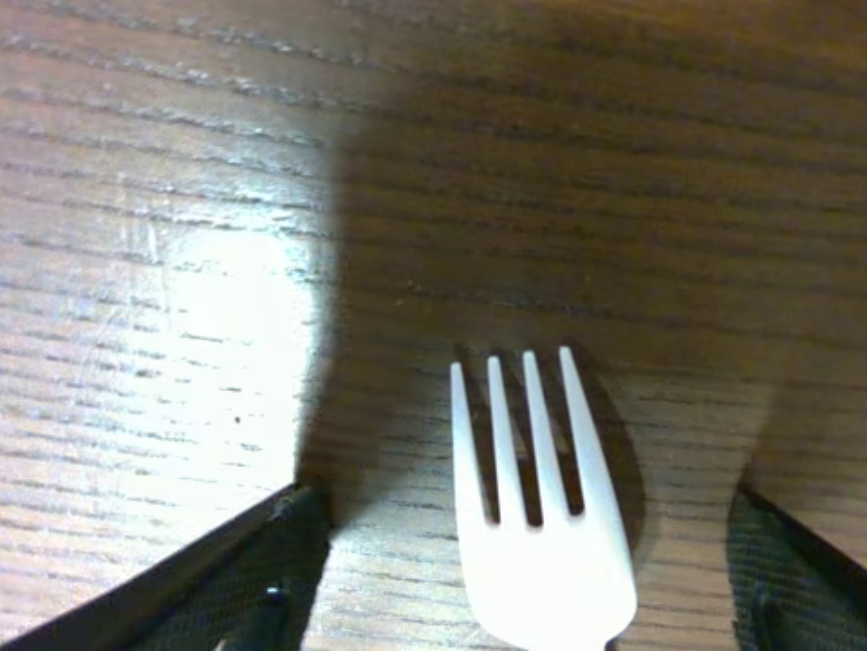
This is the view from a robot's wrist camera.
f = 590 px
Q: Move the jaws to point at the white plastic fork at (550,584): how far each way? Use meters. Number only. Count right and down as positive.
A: (0.005, 0.004)
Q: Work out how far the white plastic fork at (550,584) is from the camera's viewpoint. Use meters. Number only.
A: 0.091
